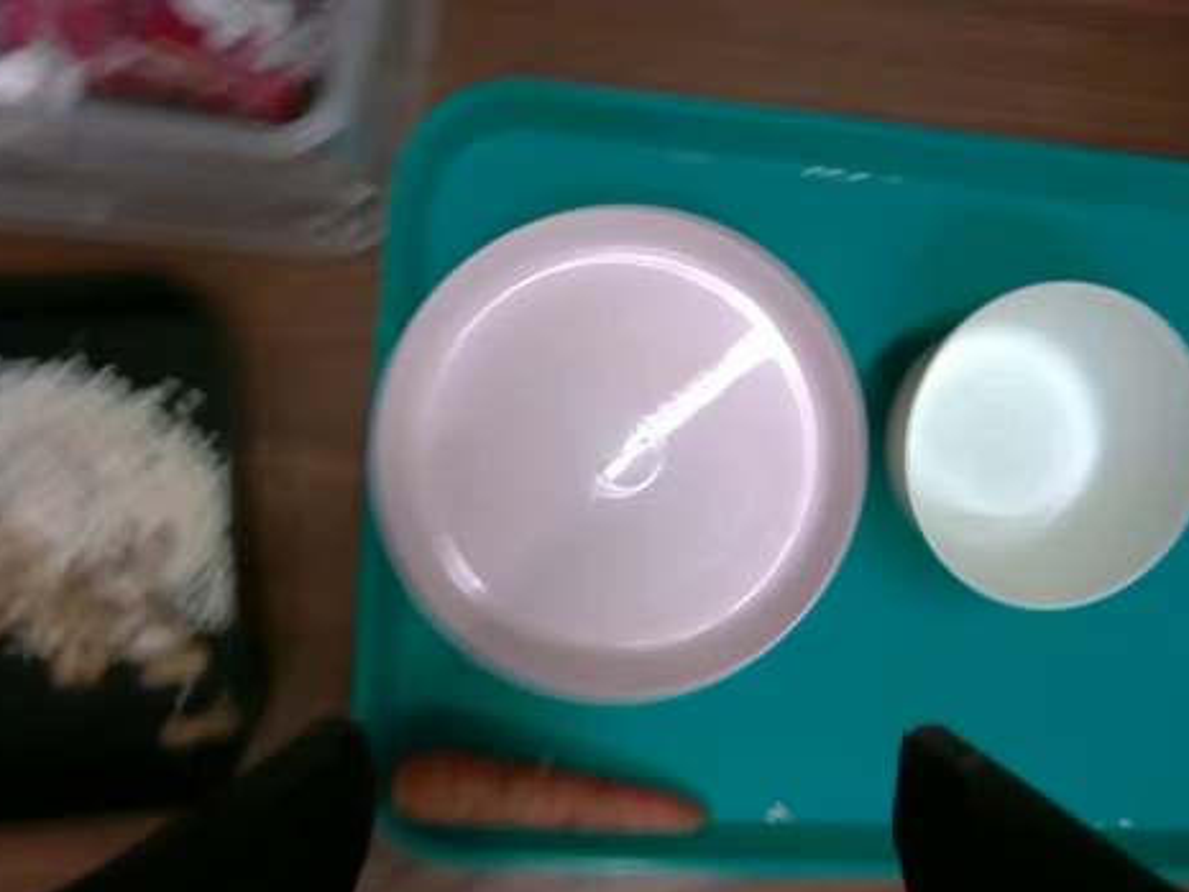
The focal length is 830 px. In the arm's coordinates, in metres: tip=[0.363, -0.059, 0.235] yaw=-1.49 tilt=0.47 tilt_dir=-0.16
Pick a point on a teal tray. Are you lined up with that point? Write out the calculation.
Teal tray: pixel (1151, 699)
Spot straight below the gripper: (564, 548)
Offset right in the picture: about 0.258 m
Offset up in the picture: about -0.067 m
Picture right, in the arm's axes = (cos(yaw), sin(yaw)) = (cos(-1.49), sin(-1.49)) = (0.081, -0.997)
Picture up, in the arm's axes = (-sin(yaw), cos(yaw)) = (0.997, 0.081)
Move = offset right * picture right + offset up * picture up = 0.258 * (0.081, -0.997) + (-0.067) * (0.997, 0.081) = (-0.046, -0.263) m
New position = tip + move = (0.363, -0.059) + (-0.046, -0.263) = (0.317, -0.322) m
Distance to move = sqrt((-0.046)^2 + (-0.263)^2) = 0.267 m
Lined up (within 0.02 m)? 0.267 >= 0.02, so no
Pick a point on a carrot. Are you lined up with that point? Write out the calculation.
Carrot: pixel (458, 791)
Spot straight below the gripper: (564, 548)
Offset right in the picture: about -0.039 m
Offset up in the picture: about -0.087 m
Picture right, in the arm's axes = (cos(yaw), sin(yaw)) = (cos(-1.49), sin(-1.49)) = (0.081, -0.997)
Picture up, in the arm's axes = (-sin(yaw), cos(yaw)) = (0.997, 0.081)
Move = offset right * picture right + offset up * picture up = -0.039 * (0.081, -0.997) + (-0.087) * (0.997, 0.081) = (-0.090, 0.032) m
New position = tip + move = (0.363, -0.059) + (-0.090, 0.032) = (0.273, -0.027) m
Distance to move = sqrt((-0.090)^2 + 0.032^2) = 0.096 m
Lined up (within 0.02 m)? 0.096 >= 0.02, so no
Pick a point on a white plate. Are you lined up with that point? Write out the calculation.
White plate: pixel (617, 430)
Spot straight below the gripper: (564, 548)
Offset right in the picture: about 0.020 m
Offset up in the picture: about 0.048 m
Picture right, in the arm's axes = (cos(yaw), sin(yaw)) = (cos(-1.49), sin(-1.49)) = (0.081, -0.997)
Picture up, in the arm's axes = (-sin(yaw), cos(yaw)) = (0.997, 0.081)
Move = offset right * picture right + offset up * picture up = 0.020 * (0.081, -0.997) + 0.048 * (0.997, 0.081) = (0.049, -0.016) m
New position = tip + move = (0.363, -0.059) + (0.049, -0.016) = (0.412, -0.075) m
Distance to move = sqrt(0.049^2 + (-0.016)^2) = 0.052 m
Lined up (within 0.02 m)? 0.052 >= 0.02, so no
